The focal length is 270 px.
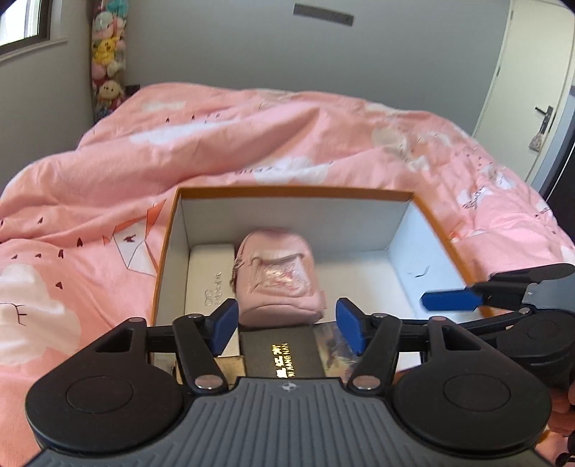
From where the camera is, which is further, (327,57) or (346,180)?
(327,57)

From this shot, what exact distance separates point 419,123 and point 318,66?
3.300ft

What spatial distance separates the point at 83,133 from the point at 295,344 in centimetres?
202.8

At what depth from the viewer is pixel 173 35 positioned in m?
1.336

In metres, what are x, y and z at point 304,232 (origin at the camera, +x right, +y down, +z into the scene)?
(0.021, -0.010, 0.344)

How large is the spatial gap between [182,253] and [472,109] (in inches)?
107.54

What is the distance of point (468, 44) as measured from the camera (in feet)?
4.629

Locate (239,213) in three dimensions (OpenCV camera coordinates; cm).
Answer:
(-5.7, -3.0, 30.6)

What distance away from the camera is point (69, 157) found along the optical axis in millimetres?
331

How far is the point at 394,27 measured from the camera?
4.619 ft

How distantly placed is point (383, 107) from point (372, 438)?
4.215ft

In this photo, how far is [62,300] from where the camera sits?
20.3cm

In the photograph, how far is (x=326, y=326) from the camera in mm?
276

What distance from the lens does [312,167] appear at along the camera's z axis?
0.443 m

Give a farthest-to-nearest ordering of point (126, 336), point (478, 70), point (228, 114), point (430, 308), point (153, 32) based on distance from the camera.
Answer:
1. point (478, 70)
2. point (153, 32)
3. point (228, 114)
4. point (430, 308)
5. point (126, 336)

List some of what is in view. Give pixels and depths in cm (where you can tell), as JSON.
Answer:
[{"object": "pink mini backpack", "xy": [276, 280], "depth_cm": 27.1}, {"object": "white glasses case", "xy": [208, 276]}, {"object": "pink duvet", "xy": [252, 143], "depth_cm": 45.9}, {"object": "orange-rimmed white box", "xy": [169, 236], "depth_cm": 22.6}, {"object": "door", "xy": [539, 89]}]

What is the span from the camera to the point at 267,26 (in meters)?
1.401

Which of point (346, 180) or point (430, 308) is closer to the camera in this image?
point (430, 308)
